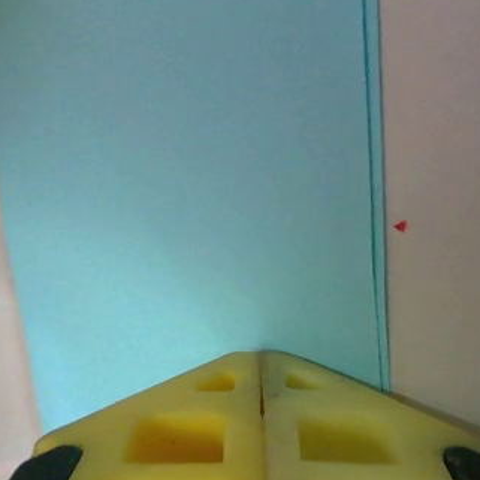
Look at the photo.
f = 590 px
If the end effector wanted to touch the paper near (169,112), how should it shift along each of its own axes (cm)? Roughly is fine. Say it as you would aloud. Left by one centimetre / up by four centimetres / forward by two centimetres
